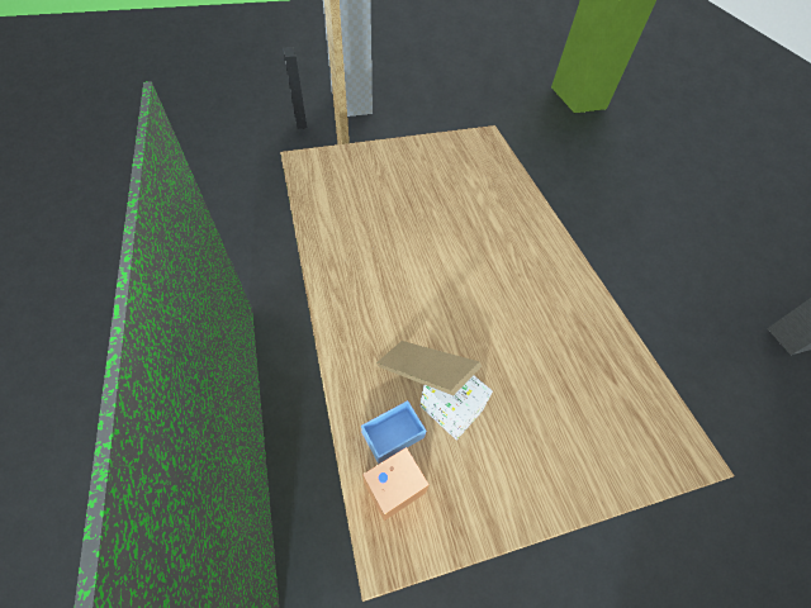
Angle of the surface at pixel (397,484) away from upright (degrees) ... 90
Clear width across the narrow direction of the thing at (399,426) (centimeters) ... 6.5
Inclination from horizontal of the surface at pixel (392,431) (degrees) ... 0
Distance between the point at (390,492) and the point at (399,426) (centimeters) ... 15.7
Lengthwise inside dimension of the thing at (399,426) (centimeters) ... 10.0
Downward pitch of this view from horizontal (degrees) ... 55
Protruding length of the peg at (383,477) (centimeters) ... 0.7
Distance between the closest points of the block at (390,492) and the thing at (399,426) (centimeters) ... 1.5
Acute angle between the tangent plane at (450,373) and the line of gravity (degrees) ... 50
